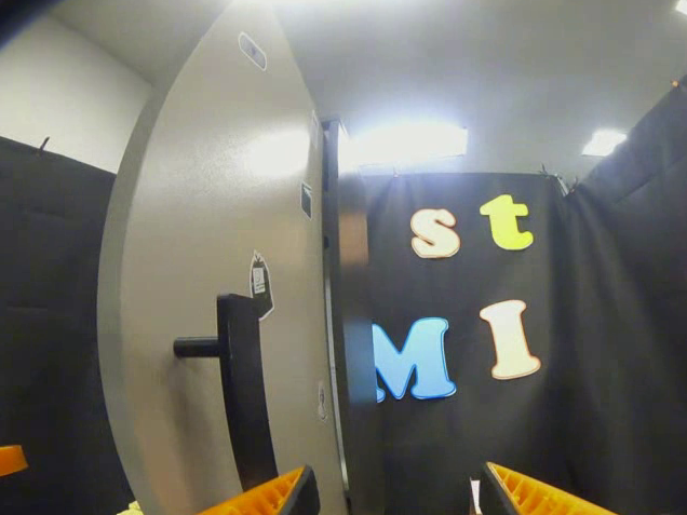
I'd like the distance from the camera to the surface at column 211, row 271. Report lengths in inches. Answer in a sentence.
In camera coordinates, the surface at column 211, row 271 has a depth of 7.5 inches.
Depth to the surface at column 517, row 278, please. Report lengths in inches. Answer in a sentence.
From where the picture was taken, the surface at column 517, row 278 is about 42.0 inches away.
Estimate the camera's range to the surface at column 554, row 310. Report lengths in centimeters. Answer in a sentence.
The estimated depth of the surface at column 554, row 310 from the camera is 97.1 centimeters.
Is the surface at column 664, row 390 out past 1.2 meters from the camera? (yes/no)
no
